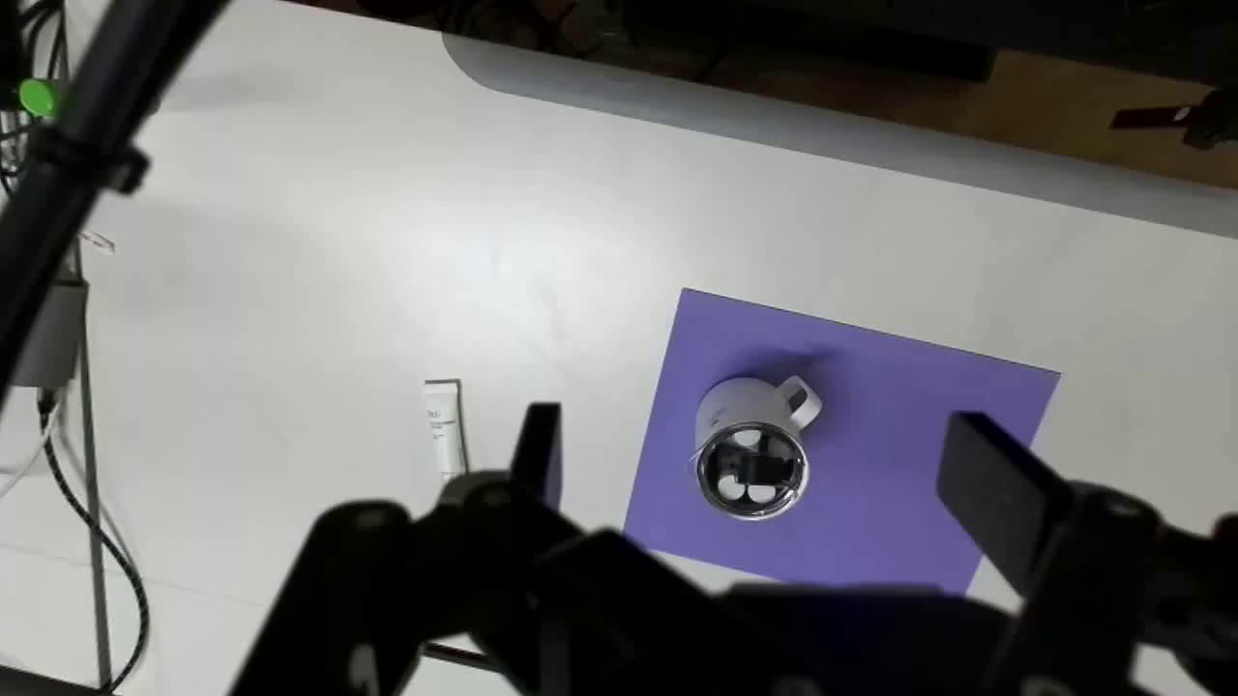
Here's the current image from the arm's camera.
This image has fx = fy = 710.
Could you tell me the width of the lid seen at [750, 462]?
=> 8.4 centimetres
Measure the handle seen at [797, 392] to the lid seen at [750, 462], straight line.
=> 7.4 centimetres
